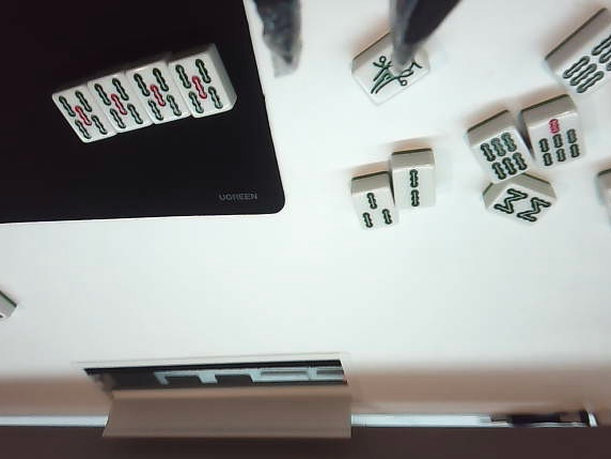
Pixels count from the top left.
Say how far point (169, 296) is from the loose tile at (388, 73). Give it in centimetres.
36.4

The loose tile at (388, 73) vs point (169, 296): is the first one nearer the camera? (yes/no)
yes

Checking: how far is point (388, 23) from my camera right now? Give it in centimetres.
33.0

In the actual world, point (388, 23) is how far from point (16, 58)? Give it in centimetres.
28.0

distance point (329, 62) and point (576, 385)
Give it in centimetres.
50.5

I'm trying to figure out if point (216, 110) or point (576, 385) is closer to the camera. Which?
point (216, 110)

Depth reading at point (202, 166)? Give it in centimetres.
42.3

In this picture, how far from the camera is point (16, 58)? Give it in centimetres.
37.2

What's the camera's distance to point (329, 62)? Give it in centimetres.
35.2

